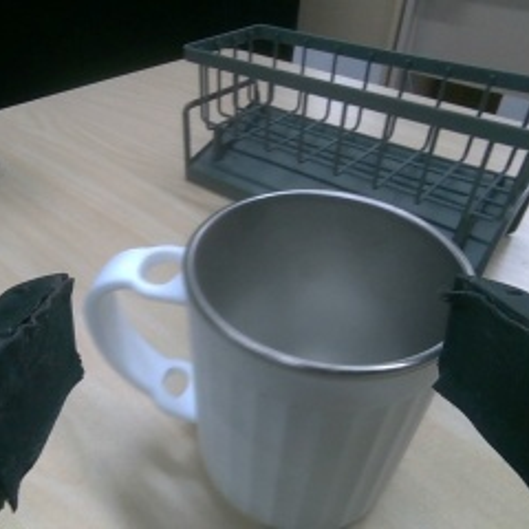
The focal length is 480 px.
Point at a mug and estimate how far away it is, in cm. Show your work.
Pixel: (311, 281)
Endpoints: (202, 453), (342, 195)
Apparent size = √((342 - 202)² + (453 - 195)²) = 294 px
Real size ≈ 11.0 cm
Depth = focal length · real size / apparent size = 480 · 11.0 / 294 = 18.0 cm
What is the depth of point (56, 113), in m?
0.51
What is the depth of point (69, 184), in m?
0.39
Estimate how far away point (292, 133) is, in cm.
38.3
